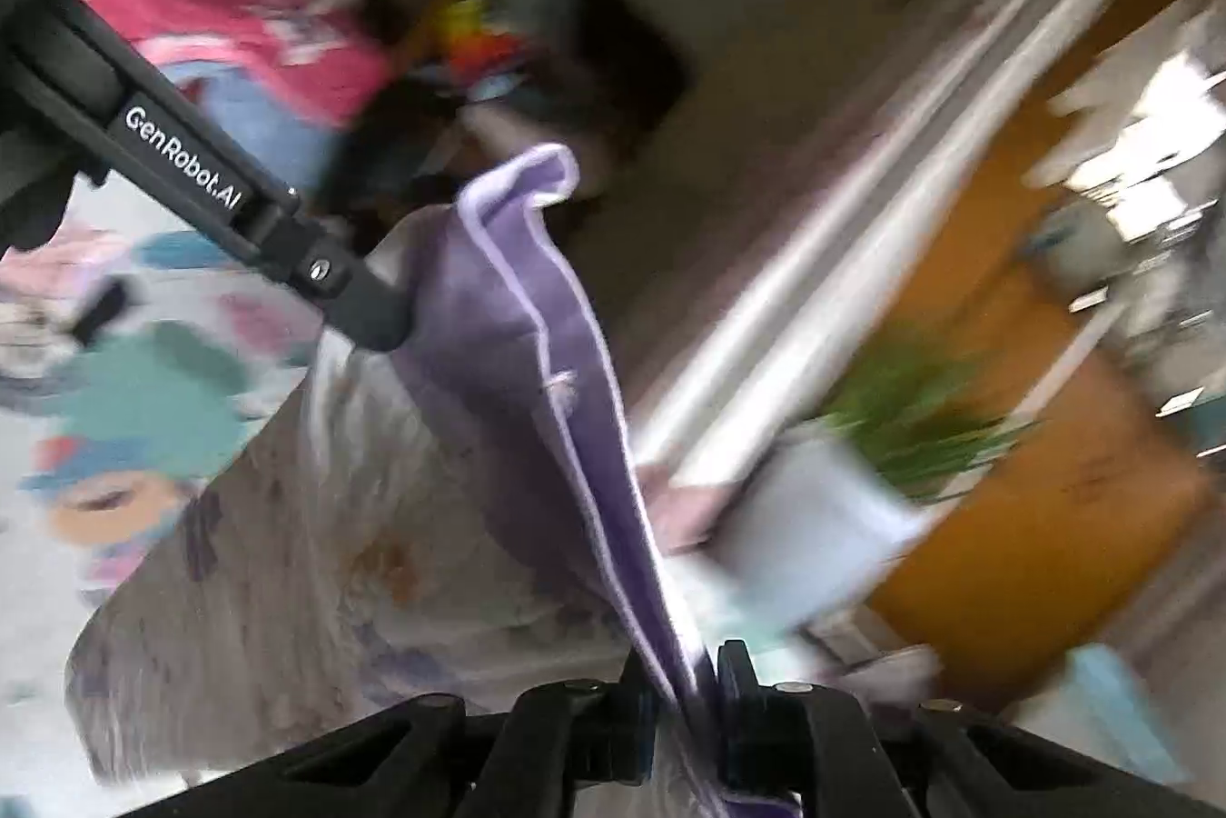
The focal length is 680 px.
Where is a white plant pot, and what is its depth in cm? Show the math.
Position in the image: (815, 529)
Edge pixels: (756, 619), (869, 466)
Apparent span = sqrt((869 - 756)**2 + (619 - 466)**2) = 190 px
Actual span ~ 38.0 cm
Depth = focal length * actual span / apparent span = 680 * 38.0 / 190 = 136.0 cm
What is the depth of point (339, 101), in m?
0.95
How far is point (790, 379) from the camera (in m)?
0.91
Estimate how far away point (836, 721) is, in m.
0.09
